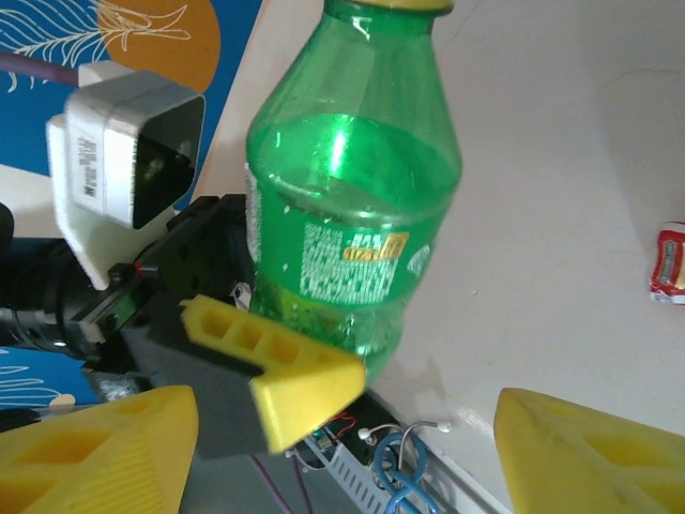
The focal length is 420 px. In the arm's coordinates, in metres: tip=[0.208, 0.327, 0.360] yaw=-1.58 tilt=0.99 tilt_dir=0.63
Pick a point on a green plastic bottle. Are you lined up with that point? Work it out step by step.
Green plastic bottle: at (353, 166)
Going straight down, the gripper lands at: (632, 383)
Error right in the image: about 0.006 m (measured in the arm's xy plane; from this camera angle, the point appears left of the landing spot)
Error up in the image: about 0.056 m
Image right, in the arm's axes = (cos(yaw), sin(yaw)) = (cos(-1.58), sin(-1.58)) = (-0.009, -1.000)
Image up, in the arm's axes = (-sin(yaw), cos(yaw)) = (1.000, -0.009)
Move = error right * image right + error up * image up = 0.006 * (-0.009, -1.000) + 0.056 * (1.000, -0.009) = (0.056, -0.007) m
Goal = tip + move = (0.208, 0.327) + (0.056, -0.007) = (0.264, 0.320) m
Distance to move = sqrt(0.056^2 + (-0.007)^2) = 0.056 m
Lined up (within 0.02 m)? 0.056 >= 0.02, so no
